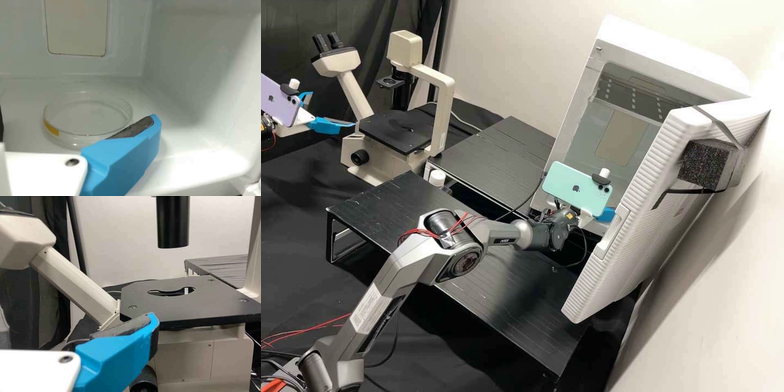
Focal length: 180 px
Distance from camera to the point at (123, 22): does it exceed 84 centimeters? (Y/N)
N
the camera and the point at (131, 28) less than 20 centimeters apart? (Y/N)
N
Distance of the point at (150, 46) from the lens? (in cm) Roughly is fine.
35
